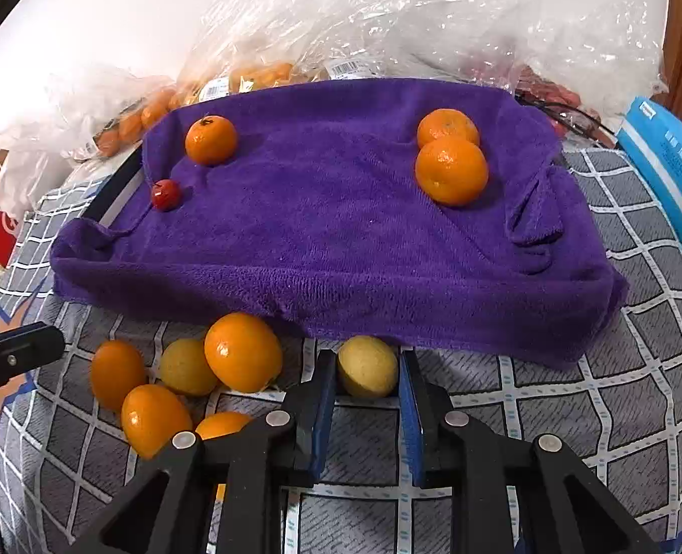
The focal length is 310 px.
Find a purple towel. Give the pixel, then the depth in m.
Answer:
(341, 220), 0.169 m

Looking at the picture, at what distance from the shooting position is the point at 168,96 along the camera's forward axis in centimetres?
33.8

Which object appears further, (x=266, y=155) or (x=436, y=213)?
(x=266, y=155)

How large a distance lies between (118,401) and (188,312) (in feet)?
0.194

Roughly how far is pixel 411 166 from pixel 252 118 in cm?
16.0

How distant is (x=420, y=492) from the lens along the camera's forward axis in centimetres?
9.1

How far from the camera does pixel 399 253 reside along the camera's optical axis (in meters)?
0.152

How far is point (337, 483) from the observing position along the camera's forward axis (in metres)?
0.098

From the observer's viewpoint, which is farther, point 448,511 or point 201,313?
point 201,313

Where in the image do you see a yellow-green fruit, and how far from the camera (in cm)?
[186,366], 11.5 cm

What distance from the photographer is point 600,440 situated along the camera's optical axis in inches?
3.13

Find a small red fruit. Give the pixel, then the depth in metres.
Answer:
[165, 193], 0.193 metres

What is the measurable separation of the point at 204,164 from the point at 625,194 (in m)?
0.330

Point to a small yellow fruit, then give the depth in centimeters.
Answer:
(367, 366), 10.7 centimeters

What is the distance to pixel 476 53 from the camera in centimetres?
19.8

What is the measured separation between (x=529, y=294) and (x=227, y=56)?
1.263 feet

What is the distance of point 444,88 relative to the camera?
206 millimetres

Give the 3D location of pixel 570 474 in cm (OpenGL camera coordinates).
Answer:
(5.0, -4.5, -4.4)

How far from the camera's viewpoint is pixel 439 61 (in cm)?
22.5

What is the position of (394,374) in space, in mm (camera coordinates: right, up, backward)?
(19, -36, -109)

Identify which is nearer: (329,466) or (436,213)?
(329,466)
